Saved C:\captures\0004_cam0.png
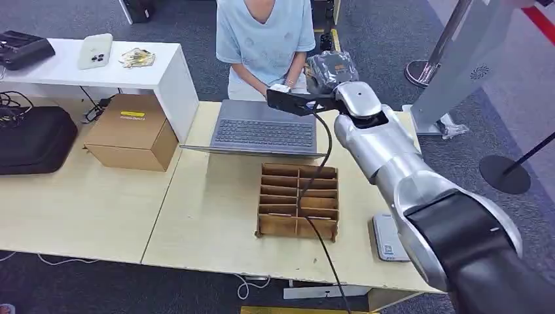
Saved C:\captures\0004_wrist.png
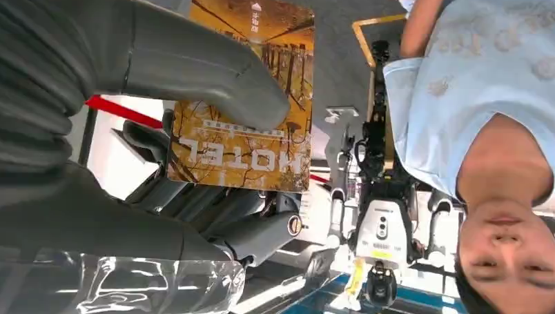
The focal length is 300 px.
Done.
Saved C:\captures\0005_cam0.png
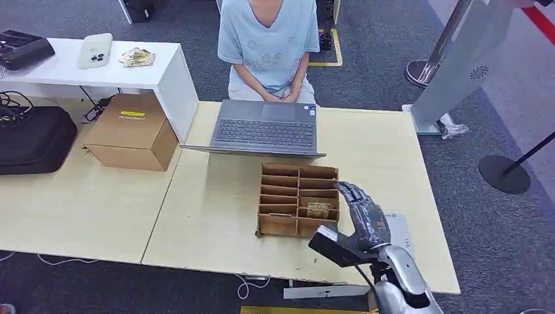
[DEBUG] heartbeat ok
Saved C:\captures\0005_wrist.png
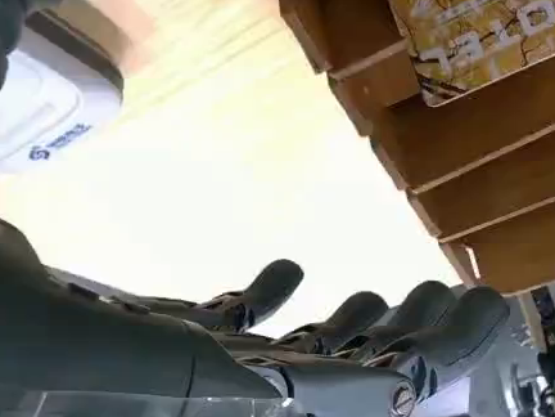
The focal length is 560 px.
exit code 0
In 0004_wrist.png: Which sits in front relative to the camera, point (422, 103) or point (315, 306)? point (422, 103)
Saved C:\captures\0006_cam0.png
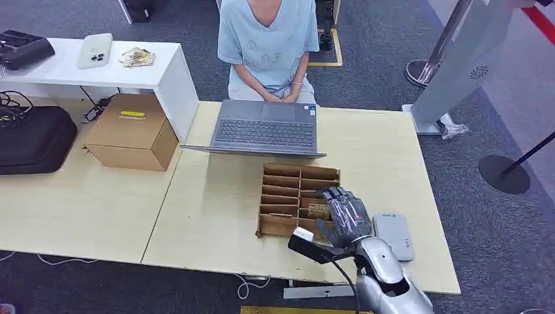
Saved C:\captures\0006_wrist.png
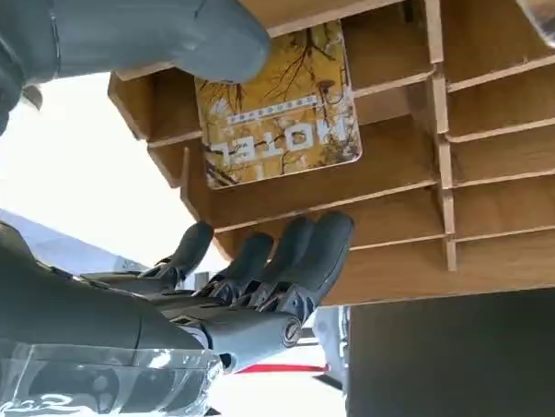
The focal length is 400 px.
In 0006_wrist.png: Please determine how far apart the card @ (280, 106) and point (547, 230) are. 13.9 cm
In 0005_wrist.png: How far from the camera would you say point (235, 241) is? 45.3 cm
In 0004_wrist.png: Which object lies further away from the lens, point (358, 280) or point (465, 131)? point (358, 280)
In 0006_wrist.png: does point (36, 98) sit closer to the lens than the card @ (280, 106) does no
